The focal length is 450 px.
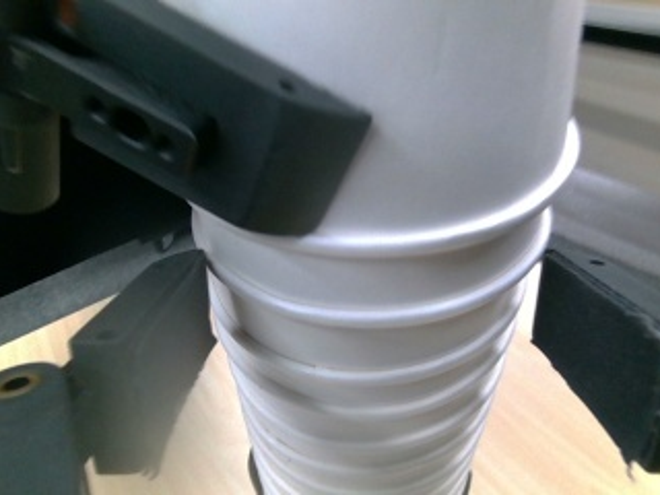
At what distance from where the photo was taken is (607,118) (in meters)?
1.289

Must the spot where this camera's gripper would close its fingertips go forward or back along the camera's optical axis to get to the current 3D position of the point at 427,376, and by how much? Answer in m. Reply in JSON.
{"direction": "back", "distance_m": 0.025}

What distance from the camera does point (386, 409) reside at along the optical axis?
93 mm

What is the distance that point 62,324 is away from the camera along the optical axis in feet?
1.489

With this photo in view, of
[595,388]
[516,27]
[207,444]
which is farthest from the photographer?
[207,444]

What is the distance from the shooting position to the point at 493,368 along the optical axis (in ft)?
0.334

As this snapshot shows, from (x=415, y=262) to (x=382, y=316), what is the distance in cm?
1.1

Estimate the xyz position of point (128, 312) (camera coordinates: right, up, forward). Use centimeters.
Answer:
(-3.2, -1.0, 7.1)

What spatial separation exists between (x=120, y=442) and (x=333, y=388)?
0.038 metres

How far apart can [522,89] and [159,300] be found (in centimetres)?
6.4

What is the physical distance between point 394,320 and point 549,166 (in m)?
0.036

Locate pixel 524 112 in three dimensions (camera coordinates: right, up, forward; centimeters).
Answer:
(2.8, 1.9, 6.3)

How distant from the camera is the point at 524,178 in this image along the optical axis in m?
0.070

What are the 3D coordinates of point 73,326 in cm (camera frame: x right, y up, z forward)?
(-25.8, -8.0, 45.1)

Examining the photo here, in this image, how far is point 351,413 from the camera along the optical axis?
0.094 meters

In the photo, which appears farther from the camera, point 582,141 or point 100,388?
point 582,141

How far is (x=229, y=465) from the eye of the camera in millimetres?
333

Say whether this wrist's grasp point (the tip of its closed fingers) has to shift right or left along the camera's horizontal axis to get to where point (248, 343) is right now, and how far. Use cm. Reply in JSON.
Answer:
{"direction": "left", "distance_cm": 2.6}

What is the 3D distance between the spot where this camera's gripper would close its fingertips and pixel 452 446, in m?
0.052

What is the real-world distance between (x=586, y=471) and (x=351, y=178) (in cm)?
34.8

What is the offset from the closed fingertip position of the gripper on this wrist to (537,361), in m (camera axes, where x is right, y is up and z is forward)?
(0.170, -0.093, 0.273)

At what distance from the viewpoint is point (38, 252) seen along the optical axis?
1.071 meters

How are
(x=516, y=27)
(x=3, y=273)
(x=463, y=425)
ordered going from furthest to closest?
1. (x=3, y=273)
2. (x=463, y=425)
3. (x=516, y=27)

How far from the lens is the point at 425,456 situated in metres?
0.114

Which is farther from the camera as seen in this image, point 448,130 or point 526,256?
point 526,256

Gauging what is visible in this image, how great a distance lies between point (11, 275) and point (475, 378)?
4.089 feet
